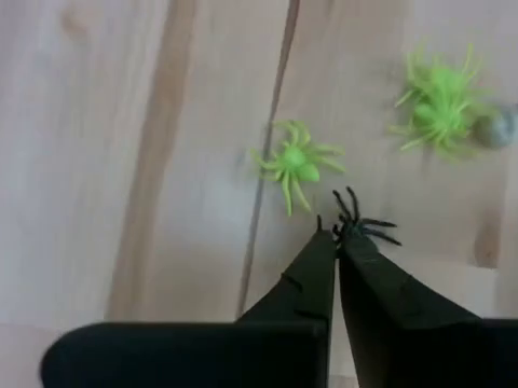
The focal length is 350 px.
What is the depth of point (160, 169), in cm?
12.2
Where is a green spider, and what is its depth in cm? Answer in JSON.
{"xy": [441, 95], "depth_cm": 12.1}
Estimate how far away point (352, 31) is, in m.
0.127
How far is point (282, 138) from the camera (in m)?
0.124
